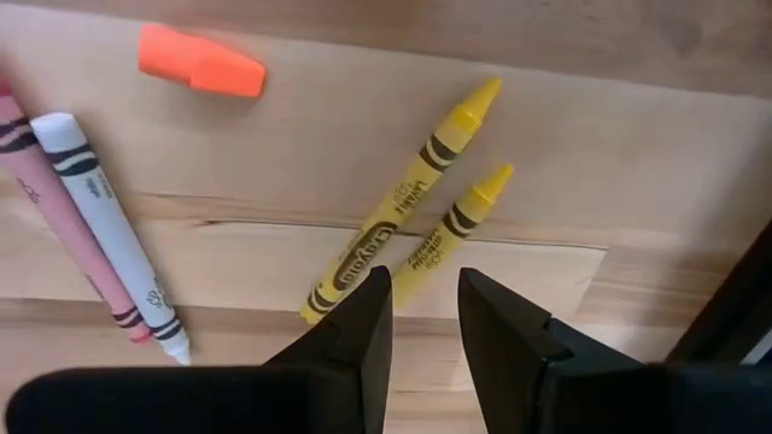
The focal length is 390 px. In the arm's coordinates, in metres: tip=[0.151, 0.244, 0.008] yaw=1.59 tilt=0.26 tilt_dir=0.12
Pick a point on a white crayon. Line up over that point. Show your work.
White crayon: pixel (111, 229)
Spot straight below the gripper: (426, 249)
Offset right in the picture ≈ -0.088 m
Offset up in the picture ≈ 0.015 m
Picture right, in the arm's axes = (cos(yaw), sin(yaw)) = (cos(1.59), sin(1.59)) = (-0.019, 1.000)
Picture up, in the arm's axes = (-sin(yaw), cos(yaw)) = (-1.000, -0.019)
Move = offset right * picture right + offset up * picture up = -0.088 * (-0.019, 1.000) + 0.015 * (-1.000, -0.019) = (-0.013, -0.088) m
New position = tip + move = (0.151, 0.244) + (-0.013, -0.088) = (0.138, 0.156) m
Distance to move = sqrt((-0.013)^2 + (-0.088)^2) = 0.089 m
Lined up before the move (within 0.02 m)? 0.089 >= 0.02, so no
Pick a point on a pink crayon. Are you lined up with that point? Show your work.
Pink crayon: pixel (54, 198)
Spot straight below the gripper: (426, 249)
Offset right in the picture ≈ -0.097 m
Offset up in the picture ≈ 0.026 m
Picture right, in the arm's axes = (cos(yaw), sin(yaw)) = (cos(1.59), sin(1.59)) = (-0.019, 1.000)
Picture up, in the arm's axes = (-sin(yaw), cos(yaw)) = (-1.000, -0.019)
Move = offset right * picture right + offset up * picture up = -0.097 * (-0.019, 1.000) + 0.026 * (-1.000, -0.019) = (-0.024, -0.097) m
New position = tip + move = (0.151, 0.244) + (-0.024, -0.097) = (0.127, 0.147) m
Distance to move = sqrt((-0.024)^2 + (-0.097)^2) = 0.100 m
Lined up (within 0.02 m)? 0.100 >= 0.02, so no
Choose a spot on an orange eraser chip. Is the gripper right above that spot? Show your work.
Orange eraser chip: pixel (200, 63)
Spot straight below the gripper: (426, 249)
Offset right in the picture ≈ -0.052 m
Offset up in the picture ≈ 0.057 m
Picture right, in the arm's axes = (cos(yaw), sin(yaw)) = (cos(1.59), sin(1.59)) = (-0.019, 1.000)
Picture up, in the arm's axes = (-sin(yaw), cos(yaw)) = (-1.000, -0.019)
Move = offset right * picture right + offset up * picture up = -0.052 * (-0.019, 1.000) + 0.057 * (-1.000, -0.019) = (-0.056, -0.053) m
New position = tip + move = (0.151, 0.244) + (-0.056, -0.053) = (0.095, 0.191) m
Distance to move = sqrt((-0.056)^2 + (-0.053)^2) = 0.077 m
Lined up (within 0.02 m)? 0.077 >= 0.02, so no
